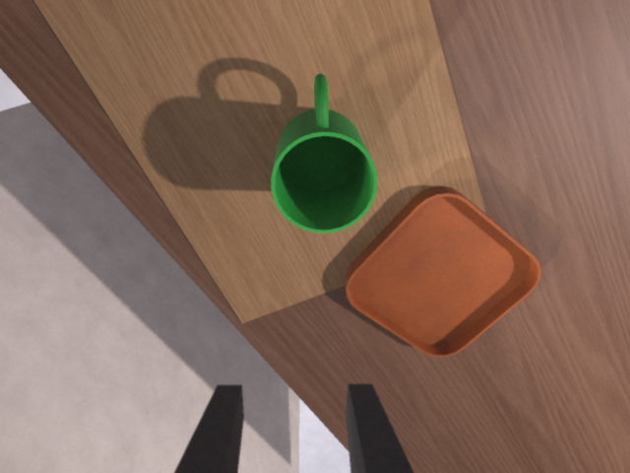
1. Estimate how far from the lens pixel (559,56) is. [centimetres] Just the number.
39.1
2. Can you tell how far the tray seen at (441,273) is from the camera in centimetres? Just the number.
48.9
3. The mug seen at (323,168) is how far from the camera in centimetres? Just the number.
42.8
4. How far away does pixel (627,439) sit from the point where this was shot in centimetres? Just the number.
63.6
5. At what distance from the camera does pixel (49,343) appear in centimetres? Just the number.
63.0
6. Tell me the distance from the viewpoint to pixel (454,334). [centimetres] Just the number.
53.0
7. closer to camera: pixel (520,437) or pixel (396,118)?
pixel (396,118)
